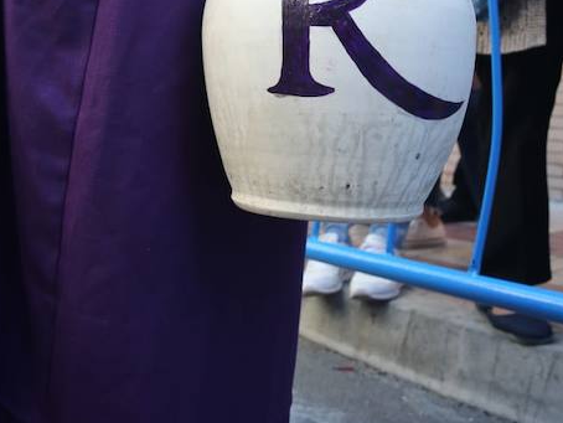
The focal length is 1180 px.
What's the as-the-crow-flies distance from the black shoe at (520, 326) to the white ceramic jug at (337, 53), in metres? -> approx 0.92 metres
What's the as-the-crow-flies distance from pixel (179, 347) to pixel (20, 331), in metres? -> approx 0.17 metres
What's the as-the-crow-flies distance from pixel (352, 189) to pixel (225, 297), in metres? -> approx 0.20 metres
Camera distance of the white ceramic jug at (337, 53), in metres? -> Roughly 1.04 metres from the viewpoint.
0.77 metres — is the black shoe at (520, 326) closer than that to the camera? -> no
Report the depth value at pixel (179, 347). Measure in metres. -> About 1.12 metres.
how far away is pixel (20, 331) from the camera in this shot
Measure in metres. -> Estimated at 1.17 metres.
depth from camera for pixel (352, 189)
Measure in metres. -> Roughly 1.06 metres.
